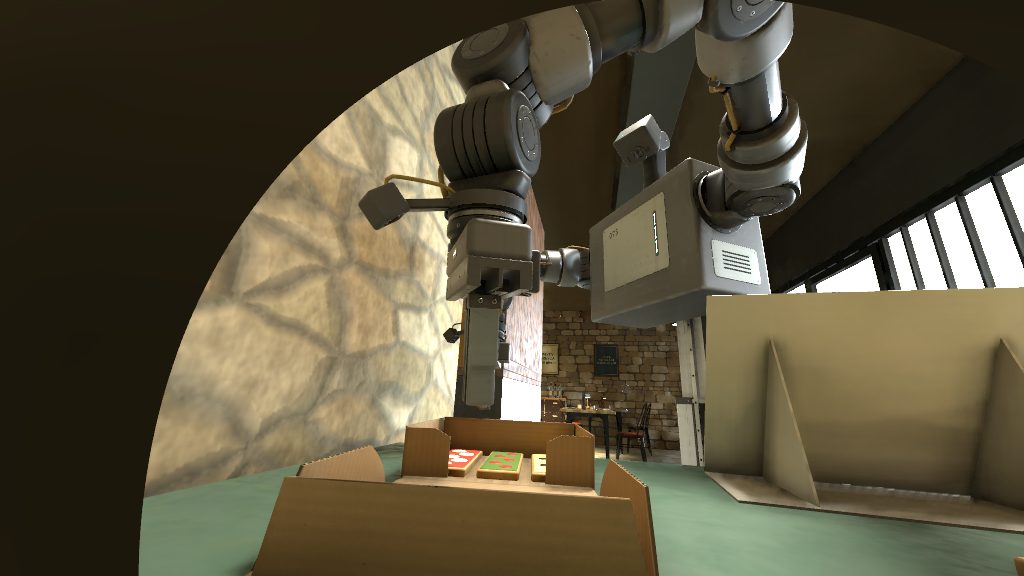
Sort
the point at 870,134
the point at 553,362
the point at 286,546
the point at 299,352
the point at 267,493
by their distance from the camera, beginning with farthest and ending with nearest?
the point at 553,362 → the point at 870,134 → the point at 299,352 → the point at 267,493 → the point at 286,546

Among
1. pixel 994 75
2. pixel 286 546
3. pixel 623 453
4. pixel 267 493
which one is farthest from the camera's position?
pixel 623 453

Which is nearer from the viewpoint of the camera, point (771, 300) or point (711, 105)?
point (771, 300)

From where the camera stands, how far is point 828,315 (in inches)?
19.88

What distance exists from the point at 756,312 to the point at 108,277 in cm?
63.4

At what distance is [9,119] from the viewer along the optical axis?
0.074ft

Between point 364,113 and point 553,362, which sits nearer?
point 364,113

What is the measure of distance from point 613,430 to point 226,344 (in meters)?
8.10

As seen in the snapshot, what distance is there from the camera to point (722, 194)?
0.66 meters

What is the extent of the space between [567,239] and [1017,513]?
440.6 cm

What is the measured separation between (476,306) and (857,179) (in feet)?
13.10

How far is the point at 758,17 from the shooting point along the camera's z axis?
34.2cm

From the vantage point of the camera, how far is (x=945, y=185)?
2224 millimetres

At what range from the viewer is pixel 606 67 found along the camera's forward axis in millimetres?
2269

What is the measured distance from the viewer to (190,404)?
427mm

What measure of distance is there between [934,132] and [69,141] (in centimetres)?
364.6

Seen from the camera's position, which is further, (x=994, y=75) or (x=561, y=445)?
(x=994, y=75)

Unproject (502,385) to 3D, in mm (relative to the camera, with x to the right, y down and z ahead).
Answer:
(-40, 410, 1529)

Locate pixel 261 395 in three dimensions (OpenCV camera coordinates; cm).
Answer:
(-35.7, 15.3, 51.9)

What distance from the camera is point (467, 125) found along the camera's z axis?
0.29m

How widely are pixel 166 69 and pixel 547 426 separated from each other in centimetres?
69.8

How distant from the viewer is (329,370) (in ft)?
2.15

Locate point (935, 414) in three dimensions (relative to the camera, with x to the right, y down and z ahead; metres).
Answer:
(0.581, 0.174, 0.499)
